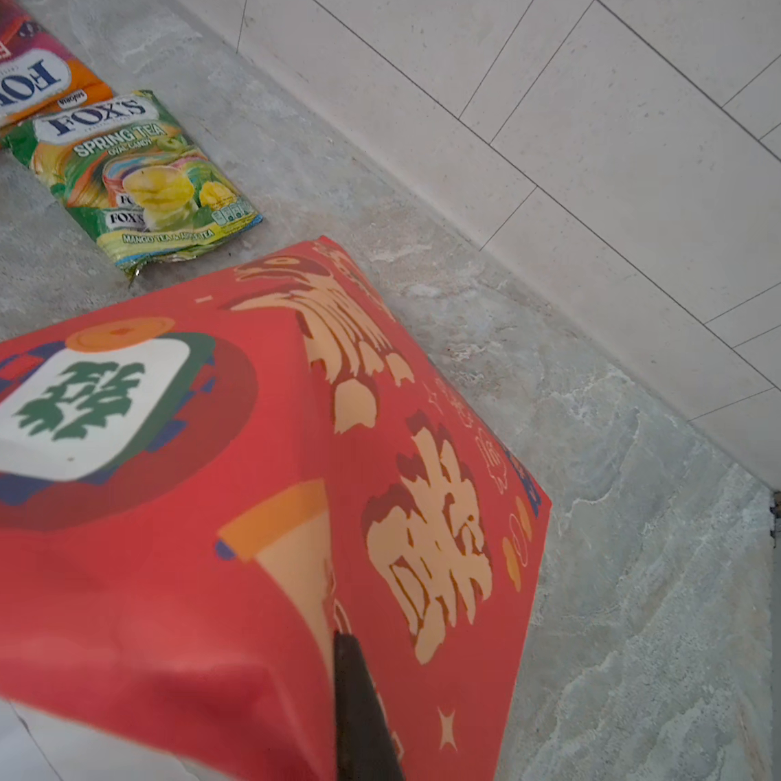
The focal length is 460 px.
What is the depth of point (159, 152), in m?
0.360
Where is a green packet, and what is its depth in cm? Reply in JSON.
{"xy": [115, 158], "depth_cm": 34.1}
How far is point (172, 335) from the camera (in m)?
0.139
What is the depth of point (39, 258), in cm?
33.6
